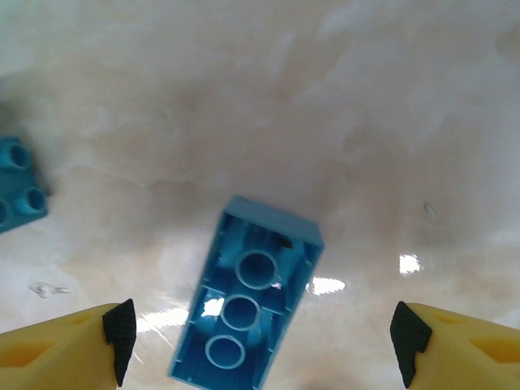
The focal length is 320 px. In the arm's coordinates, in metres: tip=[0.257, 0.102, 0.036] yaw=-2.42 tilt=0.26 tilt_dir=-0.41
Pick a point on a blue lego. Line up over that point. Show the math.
Blue lego: at (248, 305)
Going straight down, the gripper lands at: (265, 302)
Gap right in the picture ~ -0.006 m
Gap up in the picture ~ -0.003 m
Picture right, in the arm's axes = (cos(yaw), sin(yaw)) = (cos(-2.42), sin(-2.42)) = (-0.751, -0.661)
Picture up, in the arm's axes = (-sin(yaw), cos(yaw)) = (0.661, -0.751)
Move = gap right * picture right + gap up * picture up = -0.006 * (-0.751, -0.661) + (-0.003) * (0.661, -0.751) = (0.003, 0.006) m
Target = tip + move = (0.257, 0.102) + (0.003, 0.006) = (0.260, 0.108) m
Length of the move = sqrt(0.003**2 + 0.006**2) = 0.007 m
Lined up to begin with (within 0.02 m)? 0.007 < 0.02, so yes
